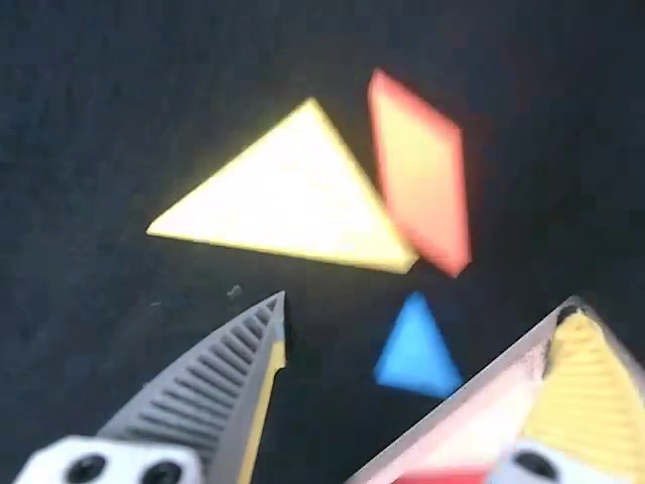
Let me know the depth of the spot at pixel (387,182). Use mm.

157

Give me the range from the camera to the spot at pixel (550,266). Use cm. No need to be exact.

17

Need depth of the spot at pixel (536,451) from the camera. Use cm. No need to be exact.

7

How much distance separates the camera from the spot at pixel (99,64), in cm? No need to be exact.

14

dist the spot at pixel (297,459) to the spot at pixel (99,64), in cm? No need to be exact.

17

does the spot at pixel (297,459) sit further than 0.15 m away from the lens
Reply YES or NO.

YES

